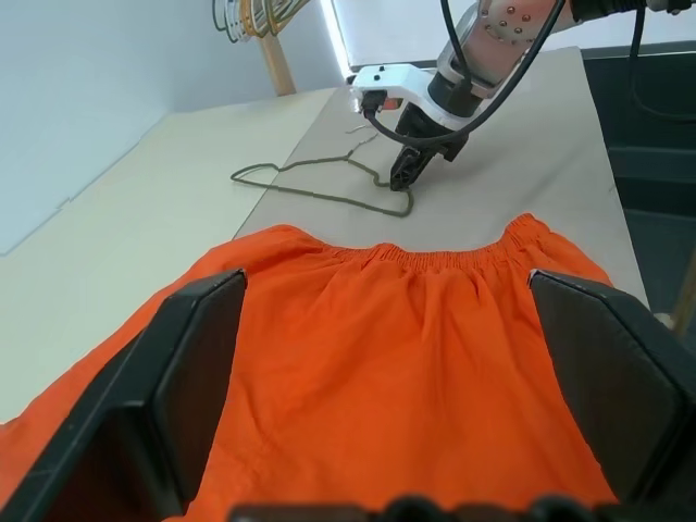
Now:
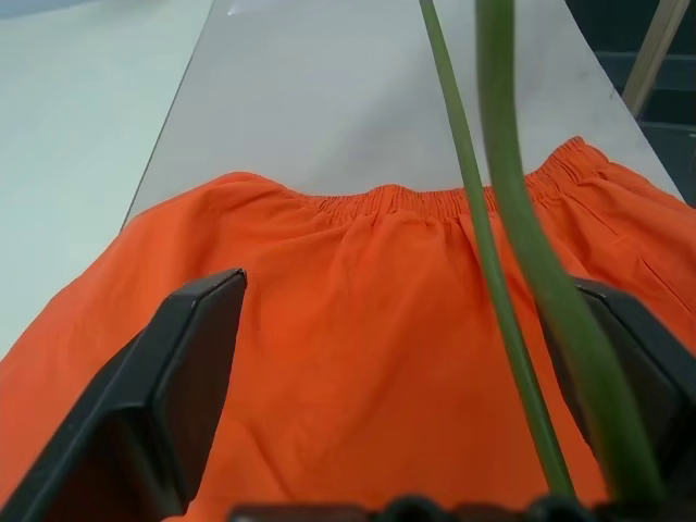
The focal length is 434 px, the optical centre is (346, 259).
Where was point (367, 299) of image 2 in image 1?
[344, 317]
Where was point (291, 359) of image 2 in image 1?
[284, 349]
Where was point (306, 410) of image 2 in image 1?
[284, 383]
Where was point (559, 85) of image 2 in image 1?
[555, 177]
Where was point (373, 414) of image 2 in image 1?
[325, 392]
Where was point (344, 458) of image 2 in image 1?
[298, 416]
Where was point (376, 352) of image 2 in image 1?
[339, 352]
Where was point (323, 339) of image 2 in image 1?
[308, 340]
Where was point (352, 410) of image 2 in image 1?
[313, 387]
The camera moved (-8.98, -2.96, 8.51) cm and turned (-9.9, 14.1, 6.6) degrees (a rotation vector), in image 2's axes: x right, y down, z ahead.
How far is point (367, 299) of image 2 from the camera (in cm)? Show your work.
Match in image 1: (344, 317)
Lens distortion: small
With the camera's turn undone = (344, 317) rotated by (9.9, -14.1, -6.6) degrees = (238, 248)
Shift in x = 238 − 367 = -129 px
Pixels from centre = 238 − 346 = -108 px
Depth = (focal length × move right − pixels from centre × move ahead) / shift = (434 × (-8.98) − (-108) × 8.51) / (-129) = (-3897.32 − (-919.08)) / (-129) = -2978.24 / (-129) = 23.1 cm
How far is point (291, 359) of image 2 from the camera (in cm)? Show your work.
Match in image 1: (284, 349)
Lens distortion: small
With the camera's turn undone = (284, 349) rotated by (9.9, -14.1, -6.6) degrees = (179, 289)
Shift in x = 179 − 291 = -112 px
Pixels from centre = 179 − 346 = -167 px
Depth = (focal length × move right − pixels from centre × move ahead) / shift = (434 × (-8.98) − (-167) × 8.51) / (-112) = (-3897.32 − (-1421.17)) / (-112) = -2476.15 / (-112) = 22.1 cm
